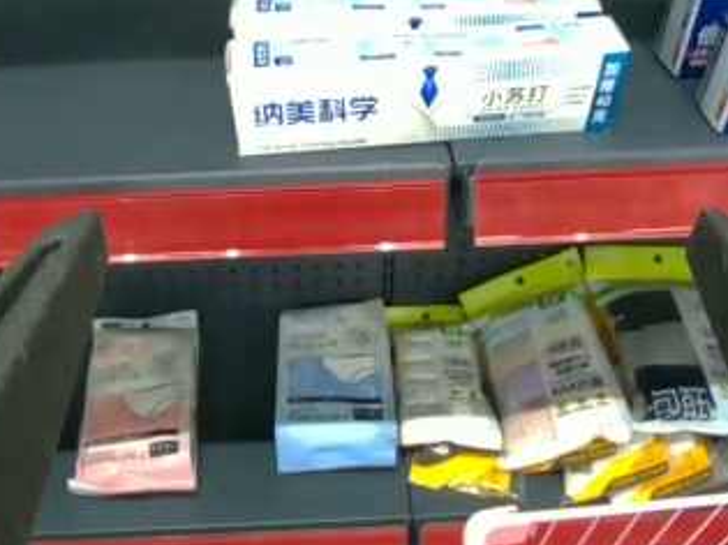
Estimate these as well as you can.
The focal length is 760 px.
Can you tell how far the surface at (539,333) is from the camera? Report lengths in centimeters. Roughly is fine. Somewhere near 80 cm.
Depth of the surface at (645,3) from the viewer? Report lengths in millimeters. Somewhere near 584 mm.
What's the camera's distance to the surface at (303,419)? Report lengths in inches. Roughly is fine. Approximately 29 in.
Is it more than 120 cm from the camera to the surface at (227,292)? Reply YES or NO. NO
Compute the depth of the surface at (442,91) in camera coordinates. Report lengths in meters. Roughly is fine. Estimated at 0.41 m.
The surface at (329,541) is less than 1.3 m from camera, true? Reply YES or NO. YES
